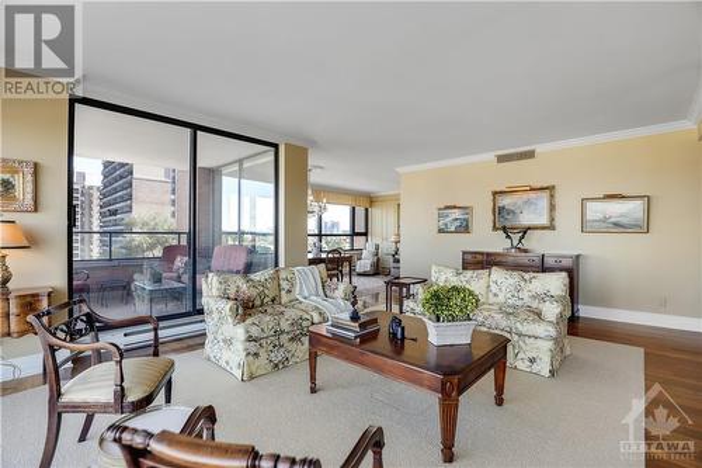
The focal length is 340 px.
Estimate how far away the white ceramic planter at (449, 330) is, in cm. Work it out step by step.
Opposite edges: (423, 320), (476, 323)
Physical span ≈ 35.6 cm
Span in the image = √((476 − 423)² + (323 − 320)²) = 53 px
Depth = focal length × physical span / span in the image = 340 × 35.6 / 53 = 228.4 cm
